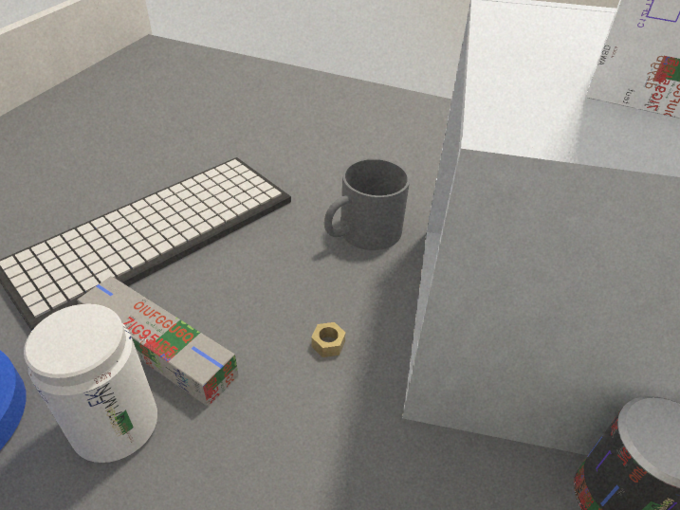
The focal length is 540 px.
The real-world distance between the can @ (646, 469) and the mug @ (368, 211) is approximately 15.2 in.
The distance between the lens and the can @ (646, 469) is 15.2 in.
The distance between the lens and the spot at (167, 197) is 29.2 in.
